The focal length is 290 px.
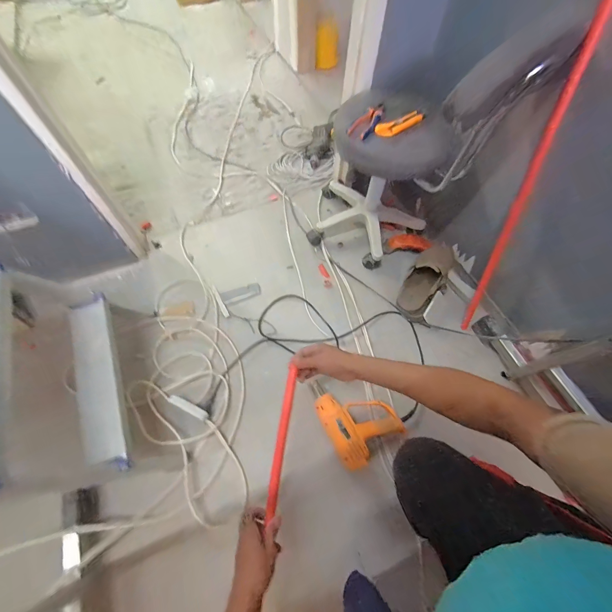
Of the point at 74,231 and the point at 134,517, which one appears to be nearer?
the point at 134,517

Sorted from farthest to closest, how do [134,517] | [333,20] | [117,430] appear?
1. [333,20]
2. [134,517]
3. [117,430]

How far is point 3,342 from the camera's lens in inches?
19.71

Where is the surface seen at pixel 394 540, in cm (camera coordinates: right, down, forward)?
(21.4, 56.9, 69.2)

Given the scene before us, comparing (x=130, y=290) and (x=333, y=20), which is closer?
(x=130, y=290)

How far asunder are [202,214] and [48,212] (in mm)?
514

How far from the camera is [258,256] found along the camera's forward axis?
1088 millimetres

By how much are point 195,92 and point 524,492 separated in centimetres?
236.7

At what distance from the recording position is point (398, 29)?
757 mm

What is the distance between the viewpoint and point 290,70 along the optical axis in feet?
6.27

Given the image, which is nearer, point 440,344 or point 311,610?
point 311,610

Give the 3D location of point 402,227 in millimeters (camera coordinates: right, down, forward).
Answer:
(391, -320, 1163)

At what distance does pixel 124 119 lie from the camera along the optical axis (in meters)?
1.63

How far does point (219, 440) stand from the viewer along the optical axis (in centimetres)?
76.3

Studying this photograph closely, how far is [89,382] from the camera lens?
0.63 meters

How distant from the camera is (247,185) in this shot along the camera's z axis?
134.3cm

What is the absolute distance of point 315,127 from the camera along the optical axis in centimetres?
145.8

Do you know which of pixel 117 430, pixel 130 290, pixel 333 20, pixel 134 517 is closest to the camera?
pixel 117 430

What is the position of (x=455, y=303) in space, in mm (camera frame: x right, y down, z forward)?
(520, -8, 996)

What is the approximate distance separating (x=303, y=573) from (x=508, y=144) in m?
1.14

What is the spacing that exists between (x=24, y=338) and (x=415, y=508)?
3.747ft

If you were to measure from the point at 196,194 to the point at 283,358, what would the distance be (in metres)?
0.91

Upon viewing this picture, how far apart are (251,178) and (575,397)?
1.41 metres
